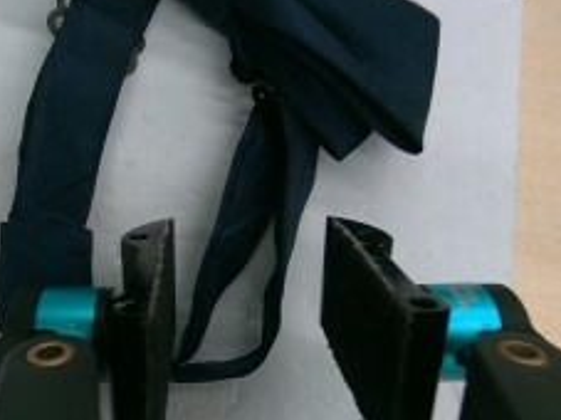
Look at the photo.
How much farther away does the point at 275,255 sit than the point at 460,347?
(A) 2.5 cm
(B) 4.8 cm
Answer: B
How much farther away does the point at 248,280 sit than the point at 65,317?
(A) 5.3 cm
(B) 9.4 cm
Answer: A
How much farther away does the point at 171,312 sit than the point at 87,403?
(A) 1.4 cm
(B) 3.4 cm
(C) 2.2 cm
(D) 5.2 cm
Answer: B
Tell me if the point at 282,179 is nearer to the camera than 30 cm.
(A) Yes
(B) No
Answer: A
